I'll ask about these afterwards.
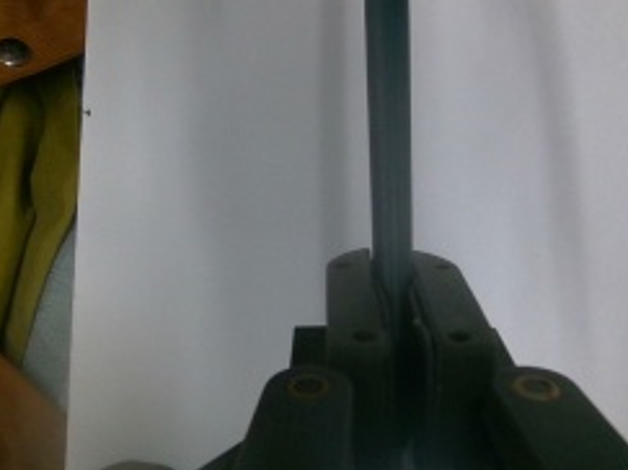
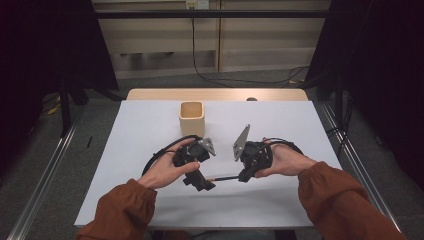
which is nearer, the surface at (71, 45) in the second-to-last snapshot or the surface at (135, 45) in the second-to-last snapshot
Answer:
The surface at (135, 45) in the second-to-last snapshot.
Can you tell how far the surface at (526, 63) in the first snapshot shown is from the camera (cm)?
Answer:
17.0 cm.
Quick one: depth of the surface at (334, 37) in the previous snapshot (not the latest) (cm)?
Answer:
18.2 cm.
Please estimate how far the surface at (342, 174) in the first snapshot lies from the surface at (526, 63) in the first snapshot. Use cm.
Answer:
6.5 cm.
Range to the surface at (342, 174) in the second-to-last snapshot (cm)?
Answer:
17.8 cm.
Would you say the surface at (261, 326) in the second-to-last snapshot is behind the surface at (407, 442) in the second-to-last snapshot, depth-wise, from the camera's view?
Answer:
Yes.
